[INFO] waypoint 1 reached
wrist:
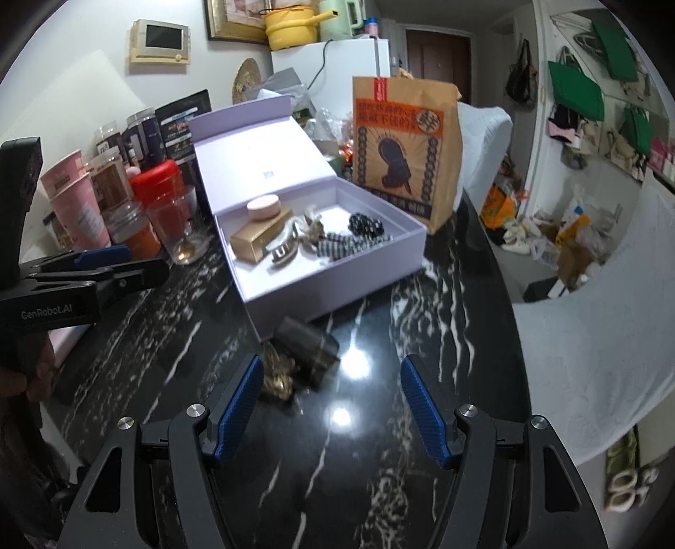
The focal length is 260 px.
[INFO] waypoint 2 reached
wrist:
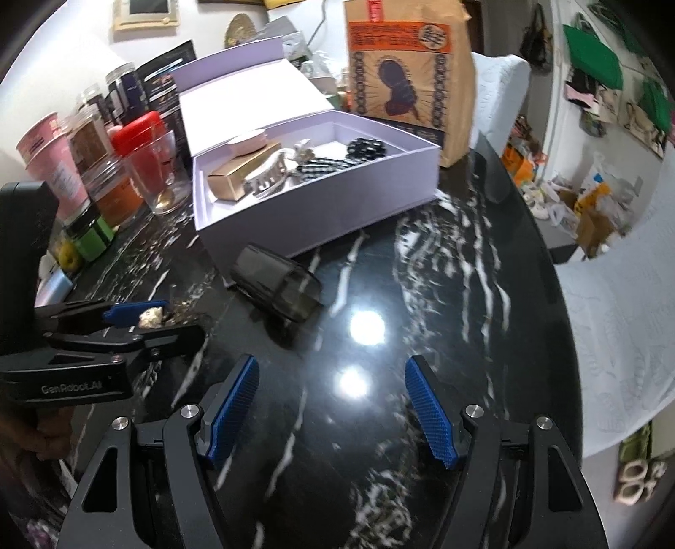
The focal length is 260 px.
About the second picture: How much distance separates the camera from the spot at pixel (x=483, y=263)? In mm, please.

about 182 mm

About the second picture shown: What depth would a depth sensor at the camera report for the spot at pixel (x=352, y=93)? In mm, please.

about 289 mm

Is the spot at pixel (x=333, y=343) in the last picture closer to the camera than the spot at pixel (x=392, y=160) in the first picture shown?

yes

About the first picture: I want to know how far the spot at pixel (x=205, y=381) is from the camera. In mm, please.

about 226 mm

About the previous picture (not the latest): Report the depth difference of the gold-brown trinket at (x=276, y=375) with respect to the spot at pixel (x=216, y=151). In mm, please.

about -209 mm

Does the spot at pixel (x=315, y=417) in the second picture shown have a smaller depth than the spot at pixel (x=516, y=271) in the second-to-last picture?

yes

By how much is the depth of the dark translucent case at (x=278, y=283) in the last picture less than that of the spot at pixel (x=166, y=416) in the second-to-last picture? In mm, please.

61 mm

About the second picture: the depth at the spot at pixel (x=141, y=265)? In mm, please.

about 246 mm

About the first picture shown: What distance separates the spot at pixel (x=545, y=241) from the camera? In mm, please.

about 1397 mm

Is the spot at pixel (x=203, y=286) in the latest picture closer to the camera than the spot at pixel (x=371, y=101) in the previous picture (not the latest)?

yes

